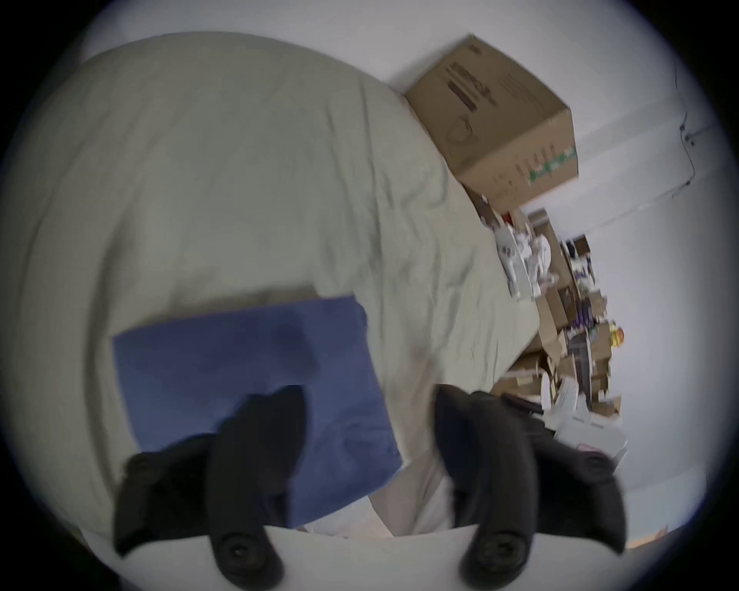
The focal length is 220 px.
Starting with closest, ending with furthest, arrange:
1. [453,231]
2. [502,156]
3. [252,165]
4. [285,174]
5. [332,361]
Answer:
[332,361] < [252,165] < [285,174] < [453,231] < [502,156]

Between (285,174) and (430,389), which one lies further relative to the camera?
(430,389)

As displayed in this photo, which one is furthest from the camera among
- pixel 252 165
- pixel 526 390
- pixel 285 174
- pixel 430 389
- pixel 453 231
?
pixel 526 390

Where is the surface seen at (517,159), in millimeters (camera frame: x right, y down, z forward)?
(512, -474, 548)

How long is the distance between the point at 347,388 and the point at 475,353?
0.964ft

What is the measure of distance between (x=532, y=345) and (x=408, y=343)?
1.163m

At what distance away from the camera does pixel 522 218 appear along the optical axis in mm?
1113

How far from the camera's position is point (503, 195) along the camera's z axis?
774 millimetres

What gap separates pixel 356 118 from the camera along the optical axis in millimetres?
380

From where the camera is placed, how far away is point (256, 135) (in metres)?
0.220

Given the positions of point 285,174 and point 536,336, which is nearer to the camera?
point 285,174

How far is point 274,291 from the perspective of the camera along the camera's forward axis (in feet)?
0.640

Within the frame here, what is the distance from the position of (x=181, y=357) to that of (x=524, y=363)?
1448 mm

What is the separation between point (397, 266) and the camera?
308 millimetres

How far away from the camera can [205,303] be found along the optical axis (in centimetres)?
15.3

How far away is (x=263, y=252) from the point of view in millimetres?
197

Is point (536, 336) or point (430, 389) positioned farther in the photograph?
point (536, 336)

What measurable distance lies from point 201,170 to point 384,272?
0.860 ft

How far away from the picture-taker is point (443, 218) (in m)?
0.455

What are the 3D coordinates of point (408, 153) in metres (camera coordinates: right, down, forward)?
(0.097, -0.358, 0.467)

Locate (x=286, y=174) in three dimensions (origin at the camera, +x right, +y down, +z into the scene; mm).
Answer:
(-104, -153, 236)

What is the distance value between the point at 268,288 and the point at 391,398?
0.593ft

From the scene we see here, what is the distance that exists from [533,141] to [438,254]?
0.583 m
